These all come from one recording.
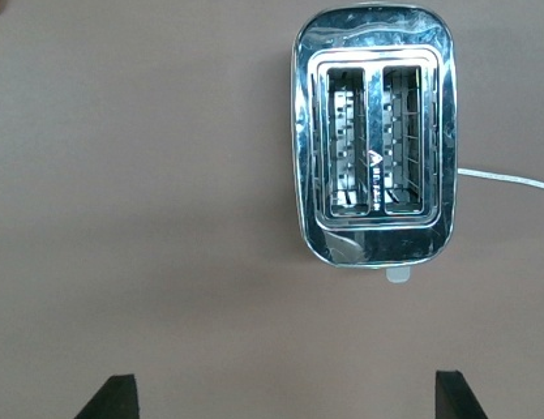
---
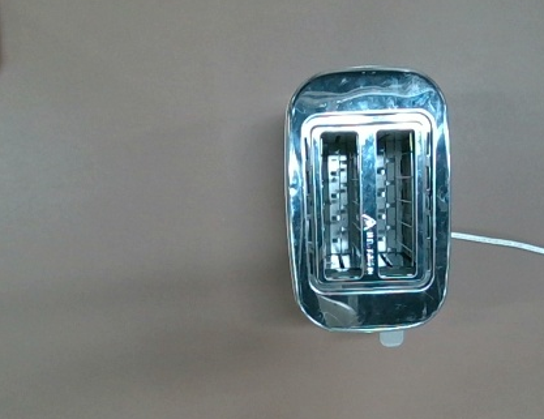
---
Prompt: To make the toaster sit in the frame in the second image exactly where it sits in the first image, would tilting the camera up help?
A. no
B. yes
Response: A.

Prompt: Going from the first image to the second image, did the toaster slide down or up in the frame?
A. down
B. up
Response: A.

